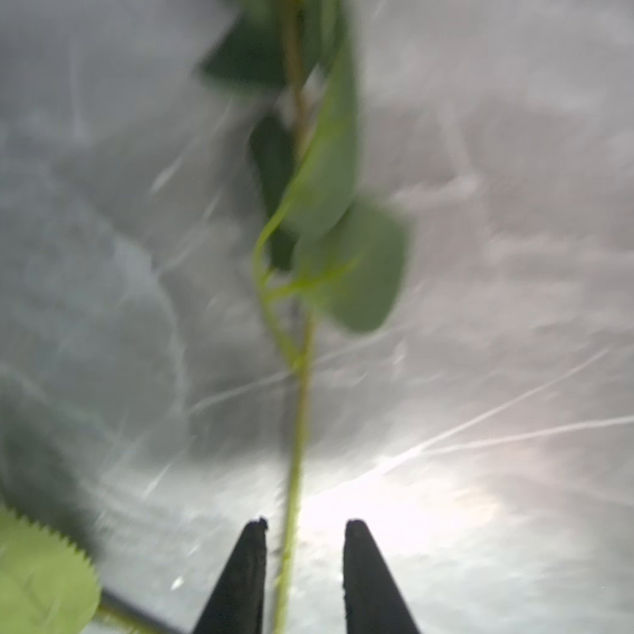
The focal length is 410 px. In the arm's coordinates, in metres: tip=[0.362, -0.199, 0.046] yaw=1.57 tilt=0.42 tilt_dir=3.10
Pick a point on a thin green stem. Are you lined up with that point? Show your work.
Thin green stem: at (298, 437)
Spot straight below the gripper: (302, 481)
Offset right in the image ≈ -0.001 m
Offset up in the image ≈ 0.013 m
Image right, in the arm's axes = (cos(yaw), sin(yaw)) = (cos(1.57), sin(1.57)) = (0.001, 1.000)
Image up, in the arm's axes = (-sin(yaw), cos(yaw)) = (-1.000, 0.001)
Move = offset right * image right + offset up * image up = -0.001 * (0.001, 1.000) + 0.013 * (-1.000, 0.001) = (-0.013, -0.001) m
Goal = tip + move = (0.362, -0.199) + (-0.013, -0.001) = (0.349, -0.200) m
Length of the move = sqrt((-0.013)^2 + (-0.001)^2) = 0.013 m
Lined up (within 0.02 m)? 0.013 < 0.02, so yes
